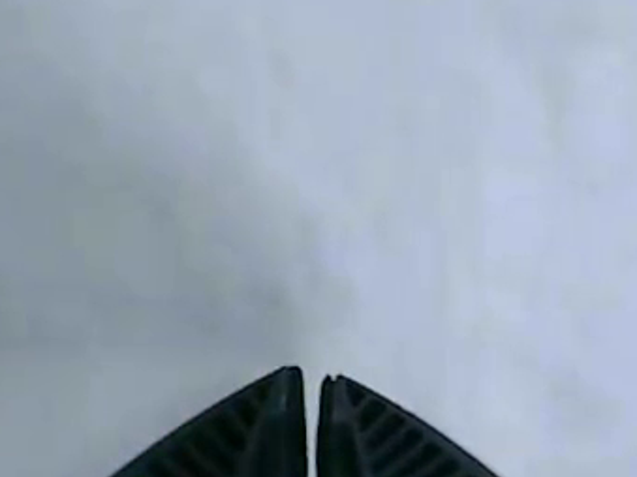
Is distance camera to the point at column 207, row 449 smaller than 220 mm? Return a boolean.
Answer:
True
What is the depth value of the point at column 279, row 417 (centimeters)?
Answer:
11.8 cm
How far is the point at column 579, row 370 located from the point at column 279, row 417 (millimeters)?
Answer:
67 mm
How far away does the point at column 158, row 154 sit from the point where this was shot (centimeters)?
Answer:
14.2 cm
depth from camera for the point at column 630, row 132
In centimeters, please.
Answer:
14.4 cm
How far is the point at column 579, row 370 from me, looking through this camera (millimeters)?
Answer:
158 mm
